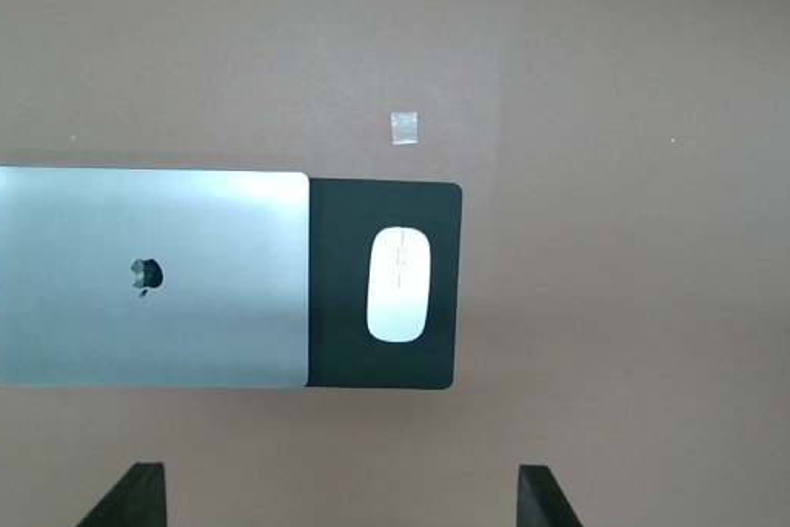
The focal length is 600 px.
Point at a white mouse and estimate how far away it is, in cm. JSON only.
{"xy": [401, 250], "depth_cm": 58.5}
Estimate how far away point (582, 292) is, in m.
0.599
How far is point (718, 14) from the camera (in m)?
0.572
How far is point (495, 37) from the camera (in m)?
0.568
